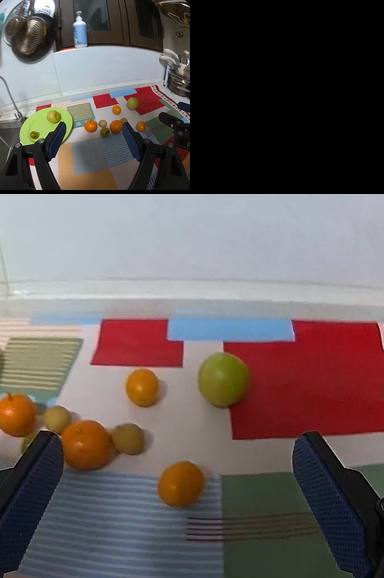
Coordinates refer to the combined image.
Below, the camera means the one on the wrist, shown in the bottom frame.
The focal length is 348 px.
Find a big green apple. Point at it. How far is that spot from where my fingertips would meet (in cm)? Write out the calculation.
Where the fingertips would meet: pixel (181, 432), depth ≈ 12.9 cm
Big green apple: pixel (223, 379), depth ≈ 30.8 cm
Ahead = object depth - fingertip depth = 30.8 - 12.9 = 17.9 cm
Right of the fingertips ≈ 3.9 cm
Down from the fingertips ≈ 0.1 cm
Straight-line distance = √(ahead² + right² + down²) = √(17.9² + 3.9² + 0.1²) = 18.3 cm
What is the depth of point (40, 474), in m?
0.090
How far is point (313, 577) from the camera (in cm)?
17.6
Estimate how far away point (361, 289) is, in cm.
43.6
